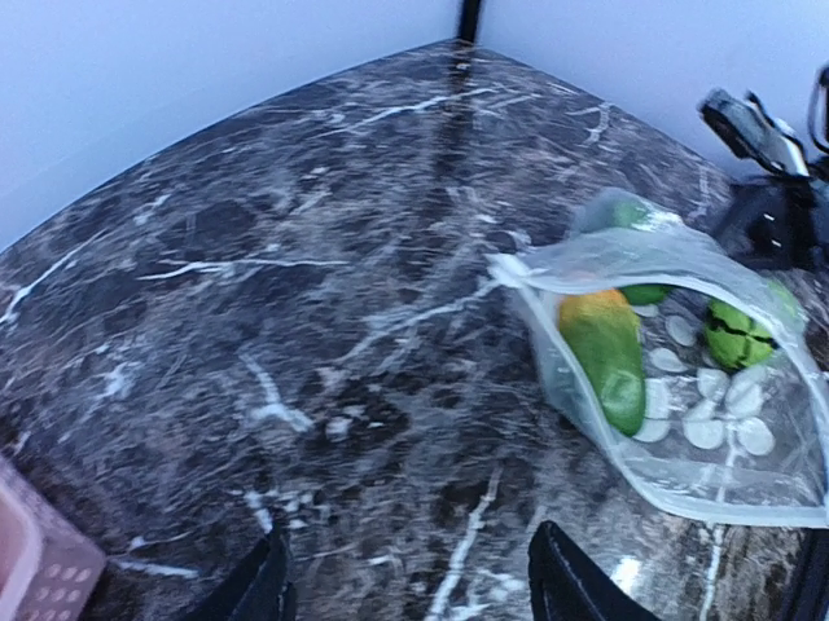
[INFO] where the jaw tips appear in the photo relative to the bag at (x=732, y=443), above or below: below
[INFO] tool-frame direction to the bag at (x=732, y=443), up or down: down
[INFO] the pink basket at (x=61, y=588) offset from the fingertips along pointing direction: 0.5 in
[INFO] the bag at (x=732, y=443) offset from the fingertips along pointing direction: 5.0 in
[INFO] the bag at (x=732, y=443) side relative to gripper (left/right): right
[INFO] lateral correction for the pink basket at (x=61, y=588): left
